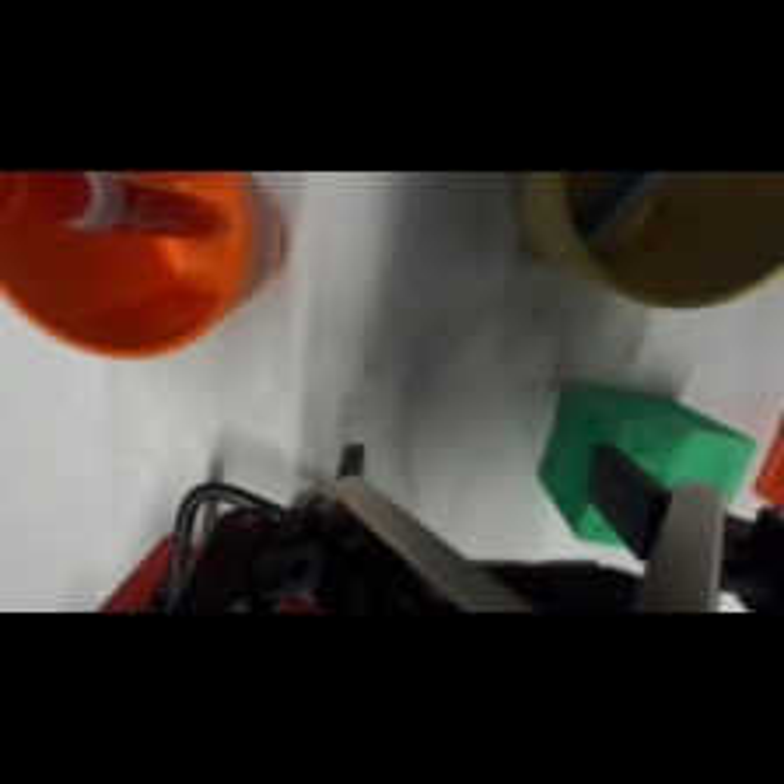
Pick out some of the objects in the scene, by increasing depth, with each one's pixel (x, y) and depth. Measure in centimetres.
- red marker: [82, 201], 10.5 cm
- yellow cup: [708, 239], 14.5 cm
- blue pen: [617, 194], 15.5 cm
- orange cup: [113, 295], 16.1 cm
- green block: [673, 442], 16.3 cm

